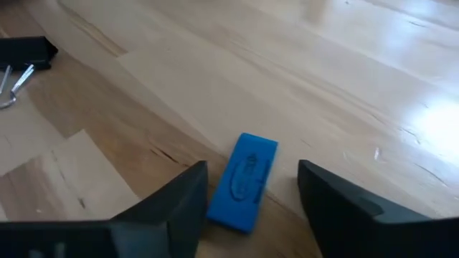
Operator: Which direction would be a mistaken instruction for sliding from the binder clip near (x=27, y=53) over to the blue eraser in this image, right or left?
Robot: left
Operator: If you tore the picture into two strips with a vertical tear separating the blue eraser from the binder clip, which strip would the blue eraser be on, the left or right strip?
Robot: right
Operator: In a re-render with exponential distance fog, which would show stronger contrast, the binder clip or the blue eraser?
Robot: the blue eraser
Operator: If the camera fired its flash, would the blue eraser catch more of that light than the binder clip?
Robot: yes
Operator: If a horizontal line swept down the image from its top edge, which would it touch first, the blue eraser or the binder clip?
Robot: the binder clip
